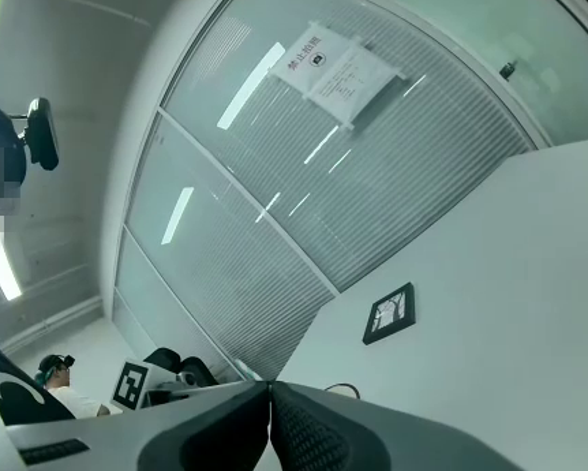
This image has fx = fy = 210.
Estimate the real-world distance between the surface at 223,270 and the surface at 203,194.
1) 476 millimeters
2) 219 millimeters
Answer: 1
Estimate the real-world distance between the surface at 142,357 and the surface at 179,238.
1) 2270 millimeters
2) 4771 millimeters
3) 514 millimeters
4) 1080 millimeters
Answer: 1
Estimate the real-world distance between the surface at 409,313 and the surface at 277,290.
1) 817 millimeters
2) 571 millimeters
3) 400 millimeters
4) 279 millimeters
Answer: 1
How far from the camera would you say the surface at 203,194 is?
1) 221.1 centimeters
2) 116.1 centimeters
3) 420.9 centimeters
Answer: 2
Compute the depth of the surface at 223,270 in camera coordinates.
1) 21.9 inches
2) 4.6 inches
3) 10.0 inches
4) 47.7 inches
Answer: 4
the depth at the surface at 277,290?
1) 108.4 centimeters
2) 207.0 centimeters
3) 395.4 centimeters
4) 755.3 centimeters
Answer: 1
